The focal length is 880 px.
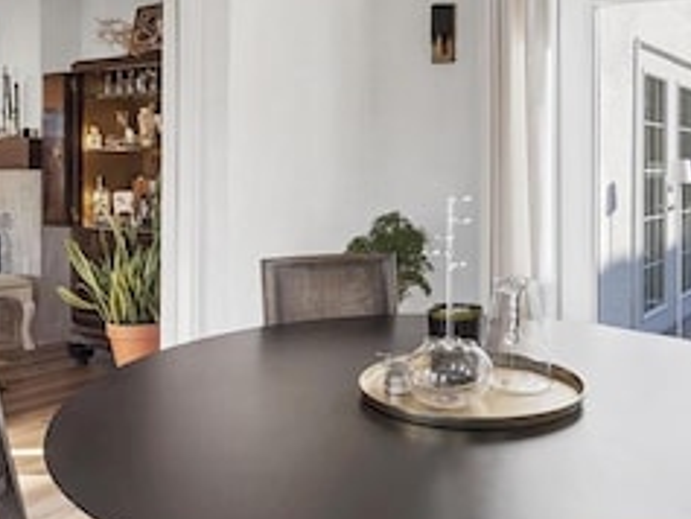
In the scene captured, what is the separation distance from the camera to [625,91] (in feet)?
11.6

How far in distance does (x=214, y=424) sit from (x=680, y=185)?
2466mm

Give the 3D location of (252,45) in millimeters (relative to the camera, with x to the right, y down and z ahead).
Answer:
(-367, -870, 3505)

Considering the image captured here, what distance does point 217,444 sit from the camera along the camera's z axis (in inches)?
57.4

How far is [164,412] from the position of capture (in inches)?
64.1

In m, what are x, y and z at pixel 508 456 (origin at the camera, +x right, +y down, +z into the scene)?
(0.25, 0.29, 1.38)

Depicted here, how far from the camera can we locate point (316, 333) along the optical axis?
2271mm

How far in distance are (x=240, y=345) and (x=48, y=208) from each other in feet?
13.2

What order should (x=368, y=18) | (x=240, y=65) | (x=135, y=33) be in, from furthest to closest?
(x=135, y=33)
(x=368, y=18)
(x=240, y=65)

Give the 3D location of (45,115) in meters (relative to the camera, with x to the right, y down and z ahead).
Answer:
(-1.87, -0.94, 5.69)

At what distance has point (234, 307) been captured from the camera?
11.7ft

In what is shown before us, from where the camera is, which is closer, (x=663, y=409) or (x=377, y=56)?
(x=663, y=409)

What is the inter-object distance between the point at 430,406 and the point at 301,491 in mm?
386

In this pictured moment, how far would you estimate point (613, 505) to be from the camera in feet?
3.87

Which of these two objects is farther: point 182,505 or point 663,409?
point 663,409

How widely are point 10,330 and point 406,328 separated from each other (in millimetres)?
3871

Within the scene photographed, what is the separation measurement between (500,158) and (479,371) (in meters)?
2.04

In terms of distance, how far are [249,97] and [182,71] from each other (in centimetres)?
28

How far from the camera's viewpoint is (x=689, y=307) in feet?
11.4

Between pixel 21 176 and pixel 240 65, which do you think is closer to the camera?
pixel 240 65

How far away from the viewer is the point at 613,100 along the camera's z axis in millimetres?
3566

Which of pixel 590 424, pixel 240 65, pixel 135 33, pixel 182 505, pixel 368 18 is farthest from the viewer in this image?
pixel 135 33

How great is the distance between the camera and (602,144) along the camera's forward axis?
11.8 feet
